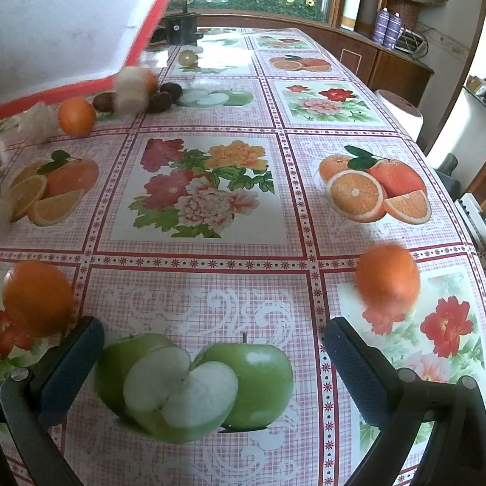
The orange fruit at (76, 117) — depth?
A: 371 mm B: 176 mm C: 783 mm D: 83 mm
B
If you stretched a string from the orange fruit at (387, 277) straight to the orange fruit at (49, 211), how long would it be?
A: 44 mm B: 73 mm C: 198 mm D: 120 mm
C
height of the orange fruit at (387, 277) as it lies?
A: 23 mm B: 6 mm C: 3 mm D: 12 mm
A
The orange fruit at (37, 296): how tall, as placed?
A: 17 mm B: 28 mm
B
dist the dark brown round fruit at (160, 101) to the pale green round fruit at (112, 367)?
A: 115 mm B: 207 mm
B
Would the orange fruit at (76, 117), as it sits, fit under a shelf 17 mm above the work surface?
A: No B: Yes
A
